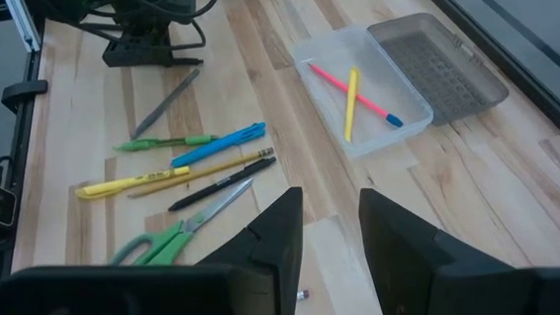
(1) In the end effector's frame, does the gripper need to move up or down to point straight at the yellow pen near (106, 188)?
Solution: down
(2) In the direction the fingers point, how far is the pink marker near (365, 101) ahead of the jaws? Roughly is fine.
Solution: 37 cm
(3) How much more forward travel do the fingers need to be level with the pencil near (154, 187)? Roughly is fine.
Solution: 26 cm
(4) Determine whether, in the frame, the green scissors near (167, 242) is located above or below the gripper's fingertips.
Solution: below
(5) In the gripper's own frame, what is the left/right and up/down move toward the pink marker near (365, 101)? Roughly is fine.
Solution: right by 8 cm / down by 5 cm
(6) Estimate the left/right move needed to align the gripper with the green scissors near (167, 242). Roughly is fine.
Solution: left by 16 cm
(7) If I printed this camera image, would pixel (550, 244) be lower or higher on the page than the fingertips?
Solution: lower
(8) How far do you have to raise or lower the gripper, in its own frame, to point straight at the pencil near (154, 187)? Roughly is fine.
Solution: down by 14 cm
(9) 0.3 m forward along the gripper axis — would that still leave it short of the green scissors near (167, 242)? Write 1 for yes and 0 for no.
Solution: 0
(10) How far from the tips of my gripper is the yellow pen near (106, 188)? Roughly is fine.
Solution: 38 cm
